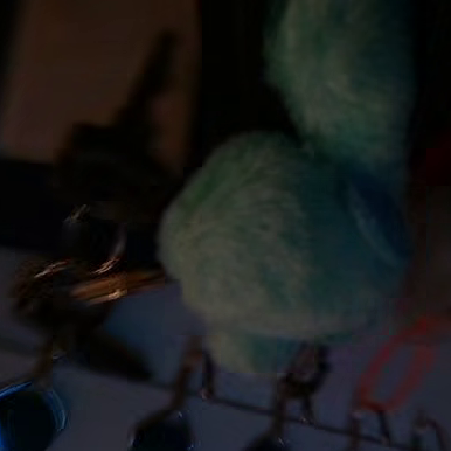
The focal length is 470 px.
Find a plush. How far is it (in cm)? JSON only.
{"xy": [283, 241], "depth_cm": 5.9}
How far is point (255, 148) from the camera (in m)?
0.065
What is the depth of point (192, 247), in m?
0.065
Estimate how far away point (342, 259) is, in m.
0.060
